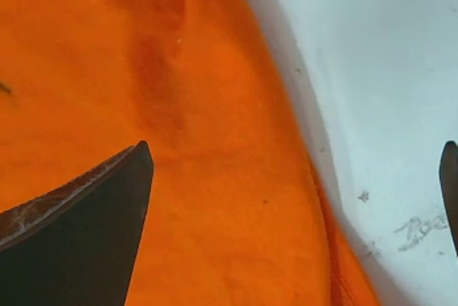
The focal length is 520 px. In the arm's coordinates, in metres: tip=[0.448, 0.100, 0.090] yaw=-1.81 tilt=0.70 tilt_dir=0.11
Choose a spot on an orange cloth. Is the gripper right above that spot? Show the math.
Orange cloth: pixel (66, 20)
Going straight down, the gripper lands at: (345, 99)
Gap right in the picture ≈ -0.135 m
Gap up in the picture ≈ 0.032 m
Picture right, in the arm's axes = (cos(yaw), sin(yaw)) = (cos(-1.81), sin(-1.81)) = (-0.237, -0.972)
Picture up, in the arm's axes = (-sin(yaw), cos(yaw)) = (0.972, -0.237)
Move = gap right · picture right + gap up · picture up = -0.135 · (-0.237, -0.972) + 0.032 · (0.972, -0.237) = (0.063, 0.124) m
Goal = tip + move = (0.448, 0.100) + (0.063, 0.124) = (0.511, 0.224) m
Length of the move = √(0.063² + 0.124²) = 0.139 m
Lined up (within 0.02 m)? 0.139 ≥ 0.02, so no
